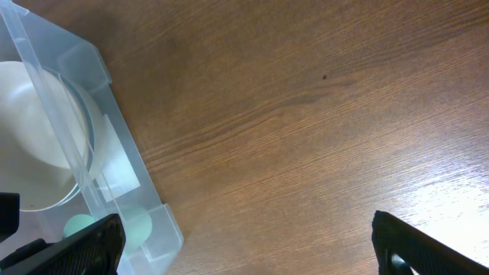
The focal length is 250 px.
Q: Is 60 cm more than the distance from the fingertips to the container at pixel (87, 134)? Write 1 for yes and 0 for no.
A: 1
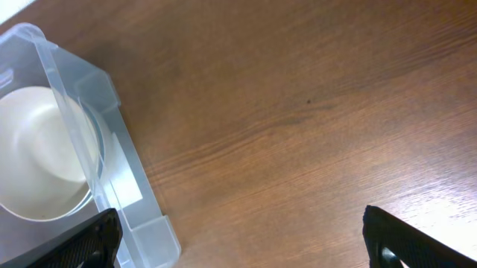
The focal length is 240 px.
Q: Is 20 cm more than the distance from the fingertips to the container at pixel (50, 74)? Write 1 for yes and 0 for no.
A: 0
